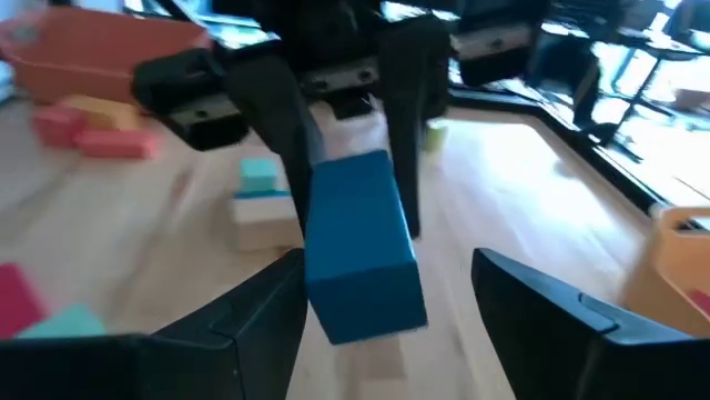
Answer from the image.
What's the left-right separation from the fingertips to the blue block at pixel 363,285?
left: 0.4 inches
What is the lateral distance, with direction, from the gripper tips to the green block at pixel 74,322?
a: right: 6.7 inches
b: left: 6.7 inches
b
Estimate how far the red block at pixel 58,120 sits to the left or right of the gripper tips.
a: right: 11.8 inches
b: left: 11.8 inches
b
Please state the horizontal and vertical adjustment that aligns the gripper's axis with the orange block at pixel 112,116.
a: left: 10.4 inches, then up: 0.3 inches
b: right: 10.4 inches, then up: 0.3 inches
a
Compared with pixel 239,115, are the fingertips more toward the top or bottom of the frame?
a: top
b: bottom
b
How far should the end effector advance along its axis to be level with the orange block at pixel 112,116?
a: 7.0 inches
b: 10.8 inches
b
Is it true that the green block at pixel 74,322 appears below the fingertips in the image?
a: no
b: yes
b
